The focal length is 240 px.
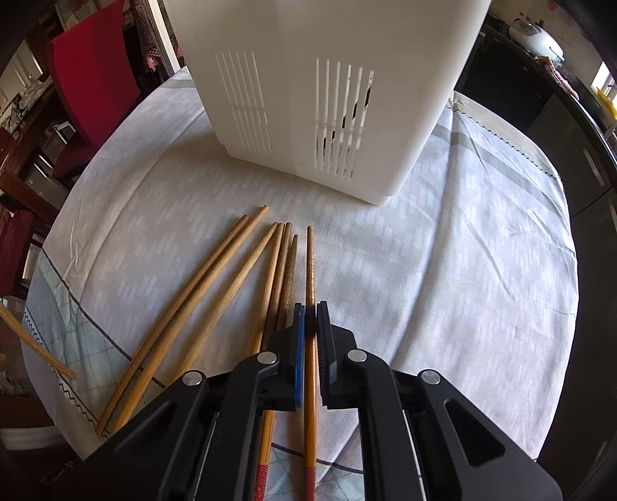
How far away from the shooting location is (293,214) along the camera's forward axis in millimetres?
153

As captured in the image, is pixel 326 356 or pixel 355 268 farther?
pixel 355 268

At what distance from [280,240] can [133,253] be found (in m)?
0.117

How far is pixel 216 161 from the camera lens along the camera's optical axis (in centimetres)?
17.2

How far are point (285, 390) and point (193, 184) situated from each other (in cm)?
16.0

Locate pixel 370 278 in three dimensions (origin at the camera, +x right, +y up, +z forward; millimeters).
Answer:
(38, -14, 139)

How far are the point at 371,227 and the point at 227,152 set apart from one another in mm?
129

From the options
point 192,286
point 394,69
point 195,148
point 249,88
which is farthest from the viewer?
point 195,148

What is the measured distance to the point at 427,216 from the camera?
15.2cm

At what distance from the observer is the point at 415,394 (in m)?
0.063

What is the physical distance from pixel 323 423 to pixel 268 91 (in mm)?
179

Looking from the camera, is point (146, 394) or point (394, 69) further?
point (146, 394)

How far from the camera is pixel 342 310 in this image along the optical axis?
5.24 inches

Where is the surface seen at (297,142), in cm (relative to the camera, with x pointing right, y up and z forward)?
(-0.5, 6.4, 12.6)

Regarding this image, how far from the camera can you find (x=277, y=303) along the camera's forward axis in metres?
0.133

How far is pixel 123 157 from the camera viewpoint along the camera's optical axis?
185 mm

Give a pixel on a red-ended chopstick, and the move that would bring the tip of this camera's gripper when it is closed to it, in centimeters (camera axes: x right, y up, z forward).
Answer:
[311, 270], offset (0.1, 2.7, 0.7)

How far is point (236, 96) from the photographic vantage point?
4.14 inches
